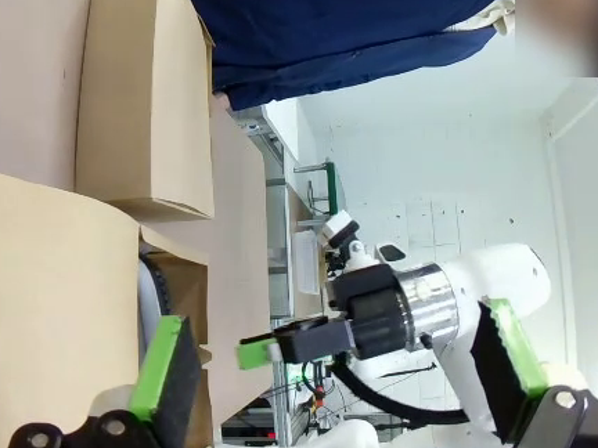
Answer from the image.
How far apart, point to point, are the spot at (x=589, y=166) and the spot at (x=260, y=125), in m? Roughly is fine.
around 3.0 m
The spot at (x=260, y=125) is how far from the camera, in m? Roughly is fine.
around 1.6 m
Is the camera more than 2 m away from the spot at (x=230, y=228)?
no
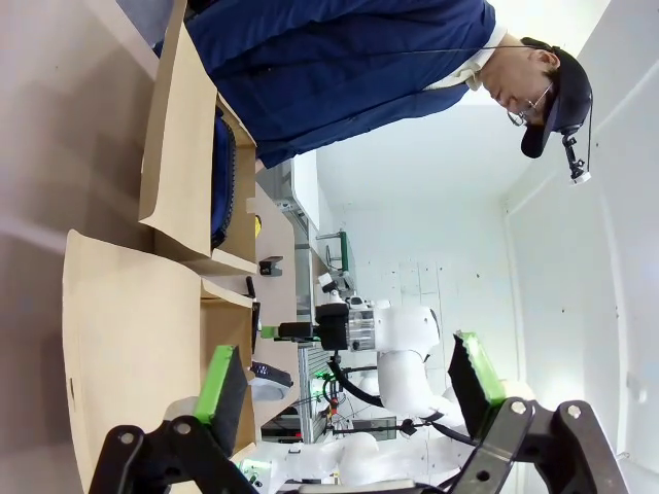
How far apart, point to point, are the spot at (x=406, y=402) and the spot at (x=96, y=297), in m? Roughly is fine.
around 0.6 m
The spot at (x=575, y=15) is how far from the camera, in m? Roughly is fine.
around 1.9 m
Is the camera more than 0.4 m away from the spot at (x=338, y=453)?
yes
